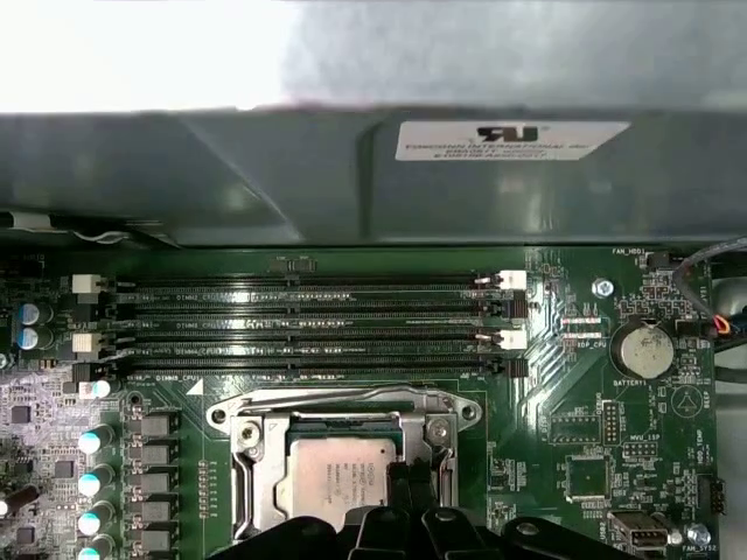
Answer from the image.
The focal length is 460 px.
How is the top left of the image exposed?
Overexposed, washed out to white.
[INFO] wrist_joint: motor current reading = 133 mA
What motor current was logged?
133 mA
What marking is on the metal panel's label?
The white label has a dark, backwards-looking UR logo with lines of small print below it.
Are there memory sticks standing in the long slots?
No, the slots look empty.
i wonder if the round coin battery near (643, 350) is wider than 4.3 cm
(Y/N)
N
